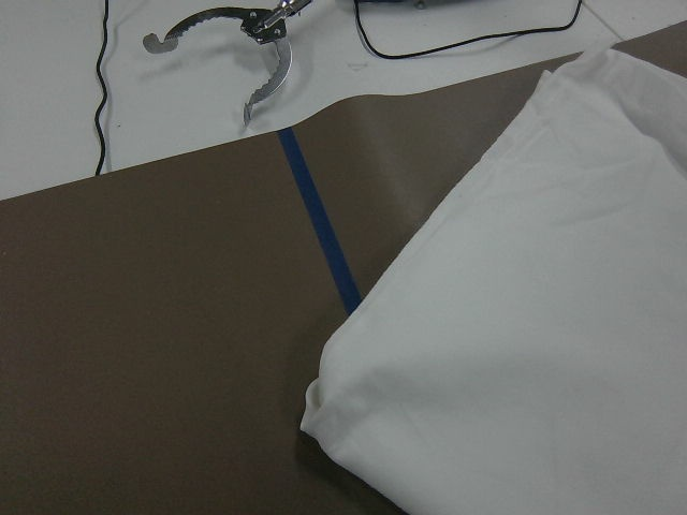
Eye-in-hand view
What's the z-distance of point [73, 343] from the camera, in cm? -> Around 26.1 cm.
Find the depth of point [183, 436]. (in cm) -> 23.4 cm, roughly.
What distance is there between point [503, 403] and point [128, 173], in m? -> ~0.264 m
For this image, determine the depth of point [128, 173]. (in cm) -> 32.3 cm.
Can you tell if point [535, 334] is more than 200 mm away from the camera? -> Yep.
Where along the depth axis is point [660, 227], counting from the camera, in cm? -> I'd estimate 28.8 cm.
